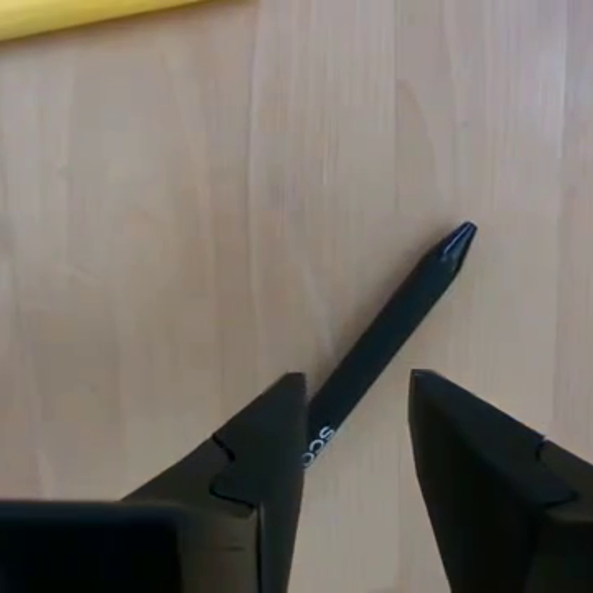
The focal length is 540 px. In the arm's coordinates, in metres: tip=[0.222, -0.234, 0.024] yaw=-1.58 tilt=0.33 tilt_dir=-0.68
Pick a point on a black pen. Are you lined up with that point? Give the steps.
Black pen: at (396, 330)
Spot straight below the gripper: (309, 365)
Gap right in the image ≈ 0.022 m
Gap up in the image ≈ 0.010 m
Image right, in the arm's axes = (cos(yaw), sin(yaw)) = (cos(-1.58), sin(-1.58)) = (-0.009, -1.000)
Image up, in the arm's axes = (-sin(yaw), cos(yaw)) = (1.000, -0.009)
Move = gap right × image right + gap up × image up = 0.022 × (-0.009, -1.000) + 0.010 × (1.000, -0.009) = (0.010, -0.022) m
Goal = tip + move = (0.222, -0.234) + (0.010, -0.022) = (0.232, -0.256) m
Distance to move = √(0.010² + (-0.022)²) = 0.024 m
Lined up (within 0.02 m)? 0.024 ≥ 0.02, so no
